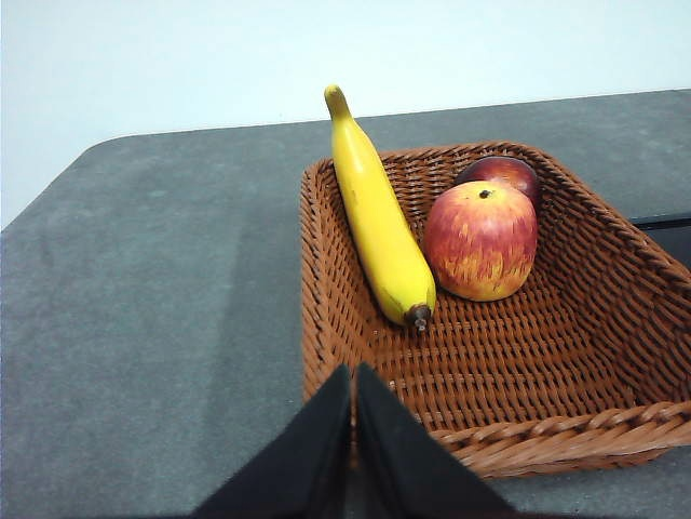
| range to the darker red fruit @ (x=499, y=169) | 34.5 cm |
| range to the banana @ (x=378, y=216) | 32.6 cm |
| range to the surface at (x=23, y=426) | 27.0 cm |
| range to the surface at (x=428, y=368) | 27.8 cm |
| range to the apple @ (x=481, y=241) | 28.9 cm |
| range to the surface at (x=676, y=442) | 17.6 cm |
